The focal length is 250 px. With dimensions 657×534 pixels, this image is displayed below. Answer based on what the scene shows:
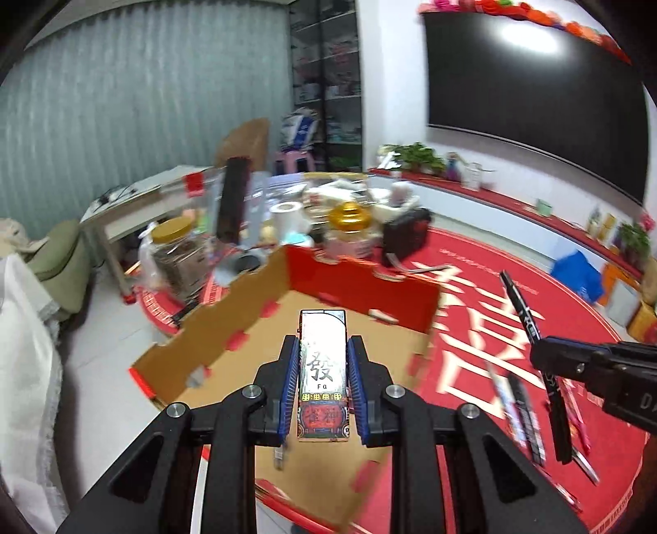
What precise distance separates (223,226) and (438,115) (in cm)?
187.9

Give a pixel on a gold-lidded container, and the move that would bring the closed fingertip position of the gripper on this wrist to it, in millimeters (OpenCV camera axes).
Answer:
(349, 217), offset (51, -151, 329)

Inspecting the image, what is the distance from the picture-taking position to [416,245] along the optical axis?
0.522 metres

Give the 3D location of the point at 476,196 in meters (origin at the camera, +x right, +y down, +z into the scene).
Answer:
(1.056, -0.571, 1.424)

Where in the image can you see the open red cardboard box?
(265, 342)

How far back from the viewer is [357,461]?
0.202 m

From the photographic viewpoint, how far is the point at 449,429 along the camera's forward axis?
2.48 inches

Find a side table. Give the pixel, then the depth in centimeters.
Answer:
(123, 213), 90.8 centimeters

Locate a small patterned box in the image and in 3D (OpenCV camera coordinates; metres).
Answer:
(323, 369), at (0.001, 0.041, 0.110)

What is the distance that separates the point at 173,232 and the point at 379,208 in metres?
0.425

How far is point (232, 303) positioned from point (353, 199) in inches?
13.94

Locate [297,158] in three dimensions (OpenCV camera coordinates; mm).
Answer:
(-235, -1170, 2214)

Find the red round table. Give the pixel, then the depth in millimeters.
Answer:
[426, 448], 53 millimeters

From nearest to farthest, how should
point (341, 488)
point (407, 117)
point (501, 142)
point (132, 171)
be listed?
point (341, 488) < point (501, 142) < point (132, 171) < point (407, 117)

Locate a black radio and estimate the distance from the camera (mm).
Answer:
(404, 235), 471 mm

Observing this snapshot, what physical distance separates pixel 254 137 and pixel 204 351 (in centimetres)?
163.1

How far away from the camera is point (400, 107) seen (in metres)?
1.737

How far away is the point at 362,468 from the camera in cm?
19.5

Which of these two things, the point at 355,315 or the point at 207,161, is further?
the point at 207,161

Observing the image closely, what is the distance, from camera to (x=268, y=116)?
213.3 cm

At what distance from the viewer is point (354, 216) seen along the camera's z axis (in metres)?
0.461

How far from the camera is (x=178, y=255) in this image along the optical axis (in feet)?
1.528

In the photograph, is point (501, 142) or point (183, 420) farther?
point (501, 142)
